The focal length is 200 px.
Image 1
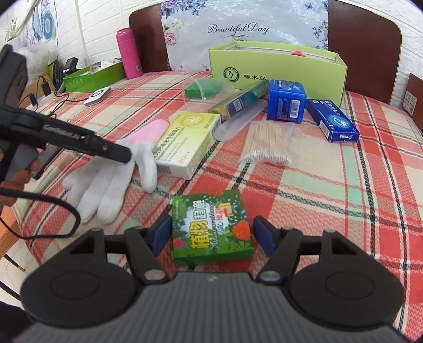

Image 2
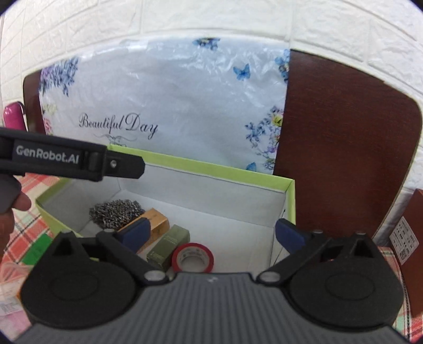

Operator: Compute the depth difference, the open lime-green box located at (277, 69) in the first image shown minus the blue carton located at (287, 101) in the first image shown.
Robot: 5.5 centimetres
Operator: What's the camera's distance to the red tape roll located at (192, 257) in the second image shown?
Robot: 21.2 centimetres
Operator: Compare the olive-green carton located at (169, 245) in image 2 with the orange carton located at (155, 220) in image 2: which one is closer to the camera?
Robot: the olive-green carton
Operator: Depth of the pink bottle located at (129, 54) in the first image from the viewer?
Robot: 54.2 centimetres
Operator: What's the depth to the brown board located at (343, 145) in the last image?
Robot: 19.3 centimetres
